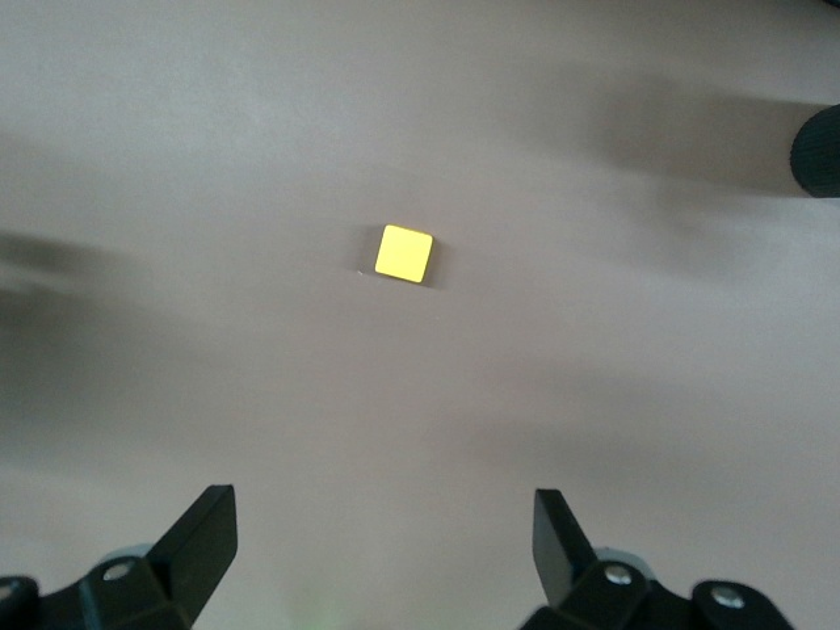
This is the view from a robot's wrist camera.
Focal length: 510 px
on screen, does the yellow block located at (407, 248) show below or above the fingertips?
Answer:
above
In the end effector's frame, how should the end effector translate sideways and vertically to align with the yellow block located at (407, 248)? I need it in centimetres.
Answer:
left: 0.2, up: 8.8
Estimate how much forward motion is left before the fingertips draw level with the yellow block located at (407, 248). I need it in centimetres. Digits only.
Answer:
37.1
